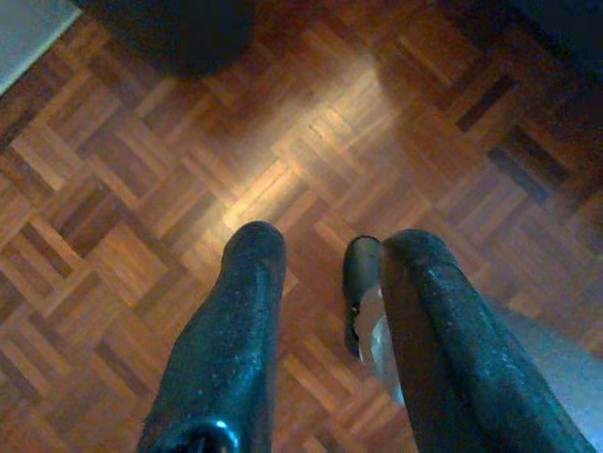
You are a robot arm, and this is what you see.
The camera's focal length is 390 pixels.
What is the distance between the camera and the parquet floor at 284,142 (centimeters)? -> 66.3 cm
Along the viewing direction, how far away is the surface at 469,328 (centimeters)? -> 6.1 cm
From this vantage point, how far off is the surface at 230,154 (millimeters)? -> 668 mm
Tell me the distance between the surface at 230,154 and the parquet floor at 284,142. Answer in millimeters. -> 96 mm
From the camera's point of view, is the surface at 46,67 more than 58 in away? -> no
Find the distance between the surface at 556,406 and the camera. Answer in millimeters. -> 53 mm
